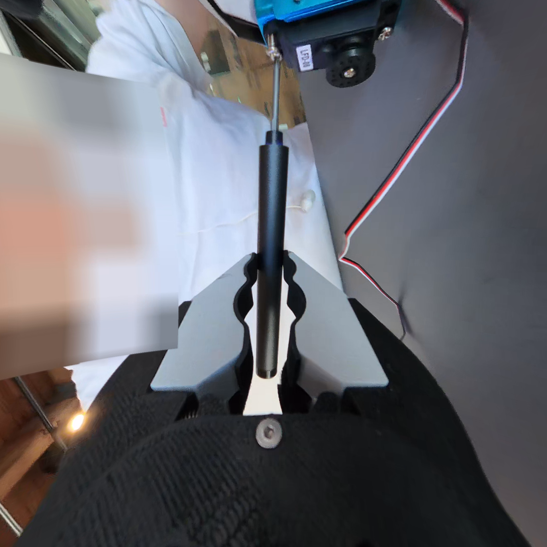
The servo at [337, 50] is at a depth of 9.3 centimetres.
The distance between the camera and the bracket at [278, 11] comes out to 9.1 centimetres.
The black electric screwdriver at [271, 225] appears at a camera distance of 13.0 centimetres.
The estimated depth of the spot at [190, 481] from the camera is 4.3 centimetres.
